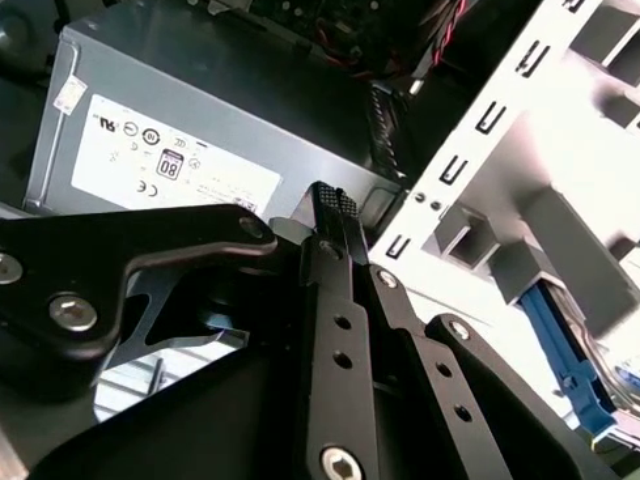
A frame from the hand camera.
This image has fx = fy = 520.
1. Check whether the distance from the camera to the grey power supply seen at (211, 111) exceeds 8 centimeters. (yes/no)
yes
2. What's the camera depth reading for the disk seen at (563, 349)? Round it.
33 centimeters
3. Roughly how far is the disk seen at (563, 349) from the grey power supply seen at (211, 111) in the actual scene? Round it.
26 centimeters
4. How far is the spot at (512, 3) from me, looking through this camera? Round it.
17 centimeters
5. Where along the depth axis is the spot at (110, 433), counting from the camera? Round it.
6 centimeters
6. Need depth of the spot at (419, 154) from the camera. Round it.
25 centimeters
